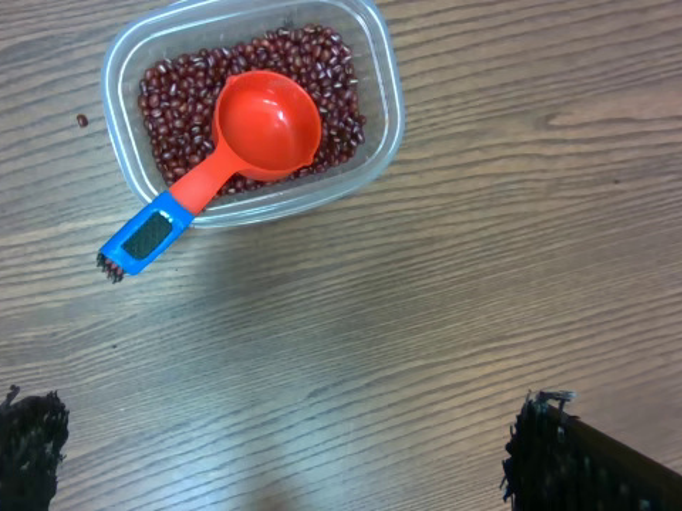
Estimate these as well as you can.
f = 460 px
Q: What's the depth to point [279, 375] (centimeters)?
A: 34.9
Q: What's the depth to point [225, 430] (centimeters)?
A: 34.6
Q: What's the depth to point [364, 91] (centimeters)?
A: 28.5
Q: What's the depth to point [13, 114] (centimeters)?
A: 27.9
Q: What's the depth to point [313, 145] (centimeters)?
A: 27.5
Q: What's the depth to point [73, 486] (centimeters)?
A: 32.6
